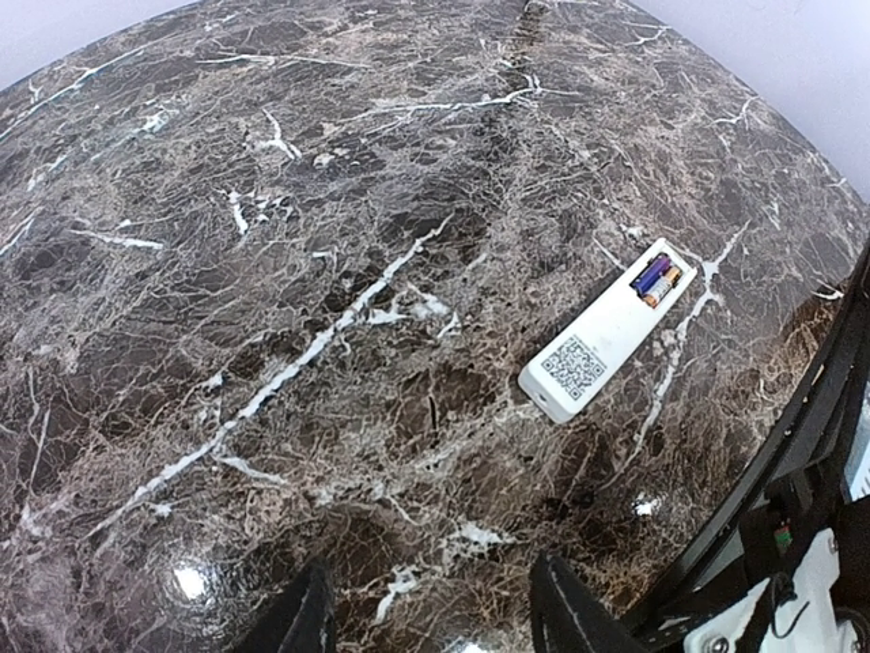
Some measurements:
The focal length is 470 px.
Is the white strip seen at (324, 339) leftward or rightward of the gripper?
For the white strip seen at (324, 339), it's left.
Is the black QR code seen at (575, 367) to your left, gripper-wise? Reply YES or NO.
NO
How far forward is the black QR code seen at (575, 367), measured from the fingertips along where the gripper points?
Something like 0.136 m.
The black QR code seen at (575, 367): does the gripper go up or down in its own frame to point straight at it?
You'd move down.
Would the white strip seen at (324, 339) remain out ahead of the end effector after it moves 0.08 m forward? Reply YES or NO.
YES
